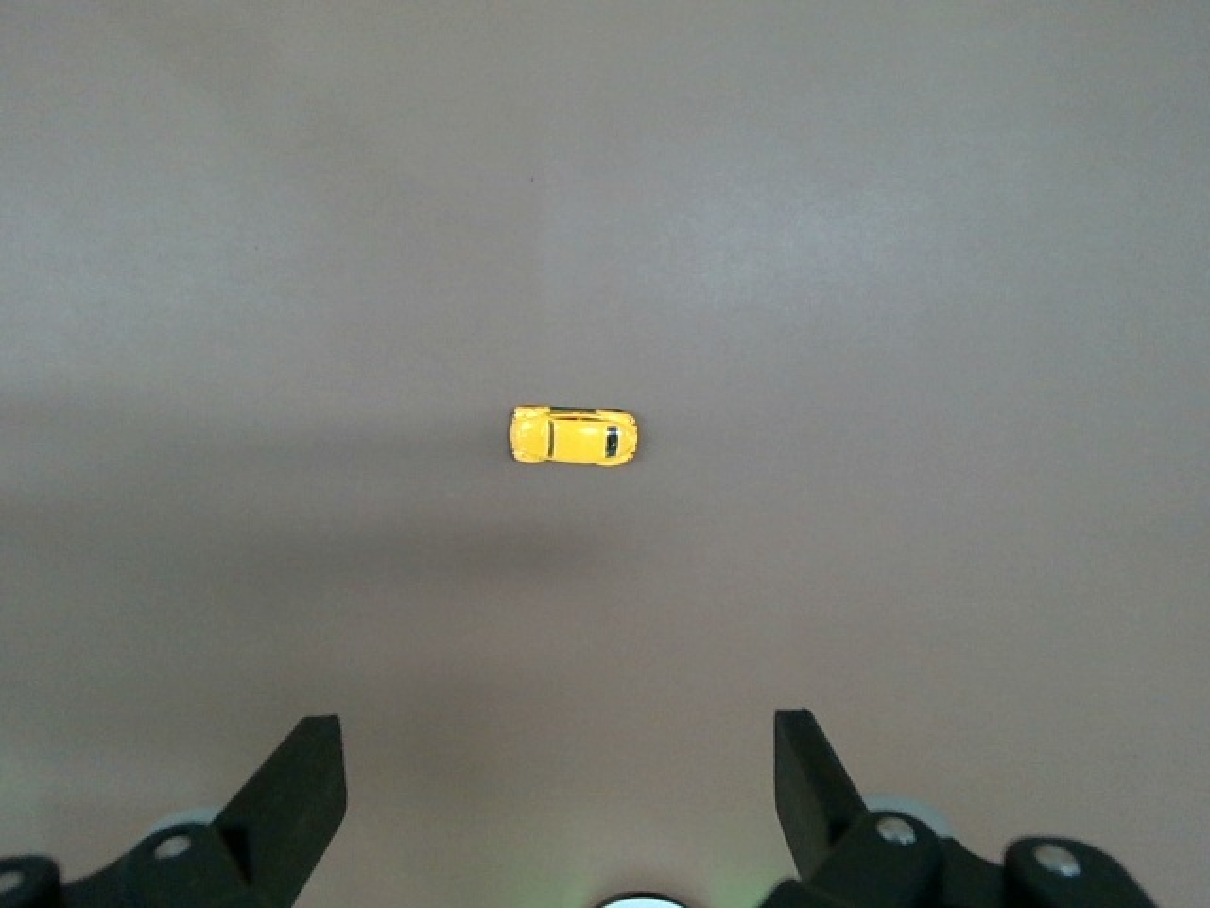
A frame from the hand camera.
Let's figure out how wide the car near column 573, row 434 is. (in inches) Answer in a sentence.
Width-wise, the car near column 573, row 434 comes in at 1.8 inches.
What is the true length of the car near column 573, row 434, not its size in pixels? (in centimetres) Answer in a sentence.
The overall length of the car near column 573, row 434 works out to 10.5 centimetres.
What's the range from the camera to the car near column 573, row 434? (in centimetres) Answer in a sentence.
The car near column 573, row 434 is at a depth of 59.2 centimetres.
